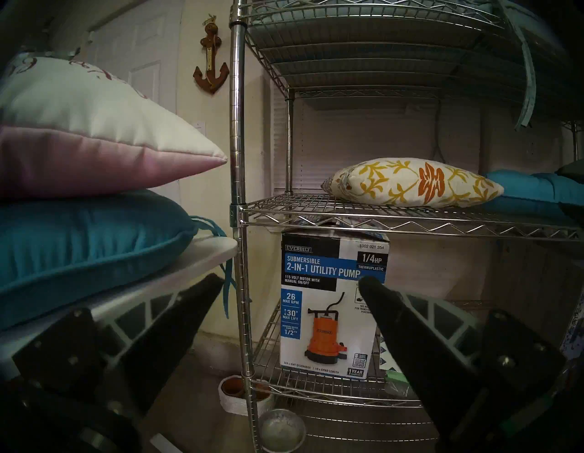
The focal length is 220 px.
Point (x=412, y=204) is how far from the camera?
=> 427 millimeters
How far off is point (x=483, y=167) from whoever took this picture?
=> 760 millimeters
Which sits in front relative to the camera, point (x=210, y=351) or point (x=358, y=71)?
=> Point (x=358, y=71)
